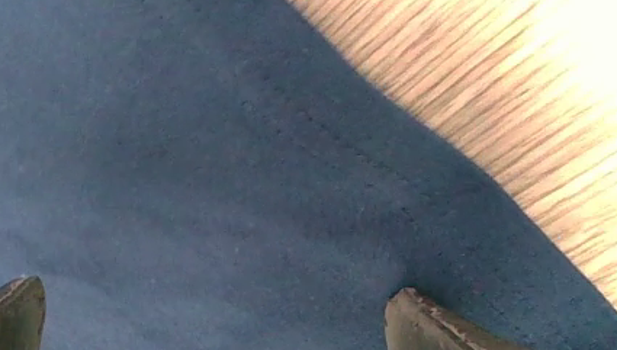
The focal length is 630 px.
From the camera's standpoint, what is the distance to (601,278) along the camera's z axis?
141 millimetres

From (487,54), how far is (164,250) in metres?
0.091

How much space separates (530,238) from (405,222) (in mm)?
26

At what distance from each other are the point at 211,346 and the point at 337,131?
0.071 m

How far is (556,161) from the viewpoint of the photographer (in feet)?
0.445

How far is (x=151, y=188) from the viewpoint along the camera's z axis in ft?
0.518

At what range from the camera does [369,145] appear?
0.467ft

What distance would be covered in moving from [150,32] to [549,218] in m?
0.097

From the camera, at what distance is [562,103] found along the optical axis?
13.2 cm

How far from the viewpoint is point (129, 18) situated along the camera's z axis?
0.145 metres

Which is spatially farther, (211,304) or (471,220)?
(211,304)

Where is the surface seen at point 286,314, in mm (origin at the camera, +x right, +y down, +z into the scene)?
(-6, 36, 160)

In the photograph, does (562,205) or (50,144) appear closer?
(562,205)

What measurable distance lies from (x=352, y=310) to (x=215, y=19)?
76mm

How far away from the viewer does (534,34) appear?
0.424ft

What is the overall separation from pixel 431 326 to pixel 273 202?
5.0 cm

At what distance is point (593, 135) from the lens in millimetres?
133

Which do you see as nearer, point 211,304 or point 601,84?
point 601,84

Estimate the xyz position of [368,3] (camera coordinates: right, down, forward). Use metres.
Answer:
(0.011, -0.035, 0.134)

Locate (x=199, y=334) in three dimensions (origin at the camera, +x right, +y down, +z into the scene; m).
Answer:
(-0.030, 0.044, 0.169)

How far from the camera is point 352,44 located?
5.40 inches
